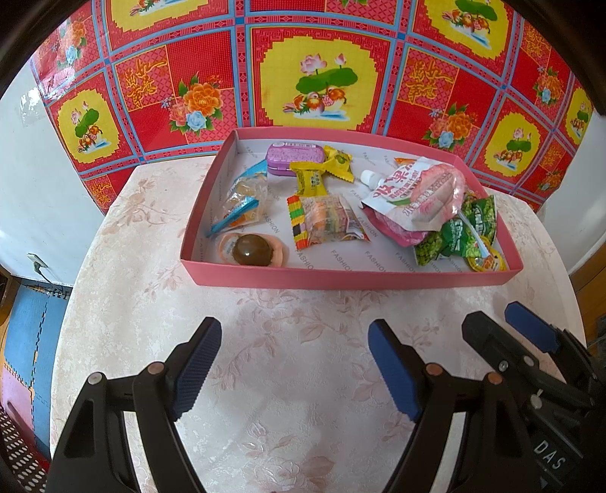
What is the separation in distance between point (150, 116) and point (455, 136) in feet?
1.191

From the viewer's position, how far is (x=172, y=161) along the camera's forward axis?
23.5 centimetres

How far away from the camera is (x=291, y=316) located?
0.144m

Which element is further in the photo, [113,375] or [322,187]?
[322,187]

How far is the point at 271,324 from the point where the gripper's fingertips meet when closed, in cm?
1.8

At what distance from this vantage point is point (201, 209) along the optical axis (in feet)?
0.522

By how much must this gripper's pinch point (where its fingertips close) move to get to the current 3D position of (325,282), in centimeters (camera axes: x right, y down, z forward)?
(2.0, -2.0, 1.3)

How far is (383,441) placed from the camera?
99mm

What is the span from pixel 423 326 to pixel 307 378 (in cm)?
8.8

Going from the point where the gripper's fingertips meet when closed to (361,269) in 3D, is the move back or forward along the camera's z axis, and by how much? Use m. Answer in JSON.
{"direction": "forward", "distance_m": 0.033}

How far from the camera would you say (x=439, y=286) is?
15.2cm

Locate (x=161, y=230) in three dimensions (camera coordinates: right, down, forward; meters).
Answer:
(-0.115, -0.025, 0.178)

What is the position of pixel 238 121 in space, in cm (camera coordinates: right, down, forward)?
(-6.0, -14.6, 21.2)

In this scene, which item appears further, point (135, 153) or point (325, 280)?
point (135, 153)

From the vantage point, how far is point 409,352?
80mm

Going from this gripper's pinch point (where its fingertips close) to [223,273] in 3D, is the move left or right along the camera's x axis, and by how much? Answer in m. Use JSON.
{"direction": "left", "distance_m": 0.043}

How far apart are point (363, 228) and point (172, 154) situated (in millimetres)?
236

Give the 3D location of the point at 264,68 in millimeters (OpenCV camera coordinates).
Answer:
(-27, -179, 164)

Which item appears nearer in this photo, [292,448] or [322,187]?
[292,448]

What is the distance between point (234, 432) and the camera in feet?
0.336

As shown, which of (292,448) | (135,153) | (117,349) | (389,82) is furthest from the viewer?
(135,153)

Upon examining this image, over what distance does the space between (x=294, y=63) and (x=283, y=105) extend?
49 millimetres

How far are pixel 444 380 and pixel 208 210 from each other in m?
0.182

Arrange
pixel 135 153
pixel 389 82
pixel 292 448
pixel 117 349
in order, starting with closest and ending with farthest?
pixel 292 448, pixel 117 349, pixel 389 82, pixel 135 153

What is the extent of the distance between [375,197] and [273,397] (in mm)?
152

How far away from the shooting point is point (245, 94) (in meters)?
0.186

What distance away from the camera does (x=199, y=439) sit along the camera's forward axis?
97 mm
